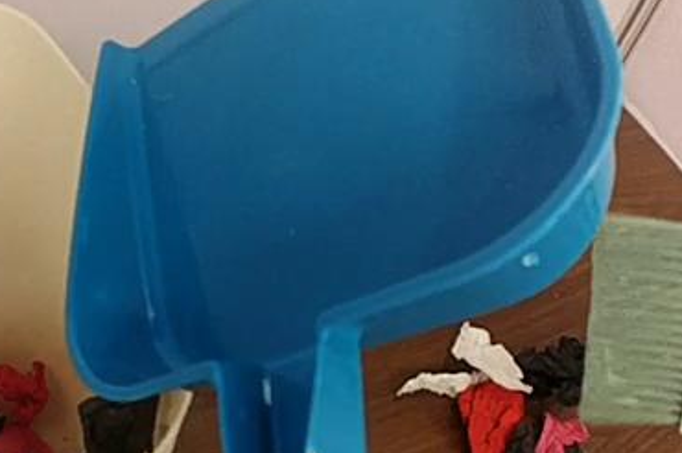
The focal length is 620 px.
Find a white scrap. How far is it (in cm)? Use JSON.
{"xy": [472, 347], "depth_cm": 46.2}
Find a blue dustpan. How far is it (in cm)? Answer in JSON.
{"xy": [358, 155], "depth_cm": 11.0}
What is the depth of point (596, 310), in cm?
31.0
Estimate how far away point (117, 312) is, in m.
0.13
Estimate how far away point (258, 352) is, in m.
0.12
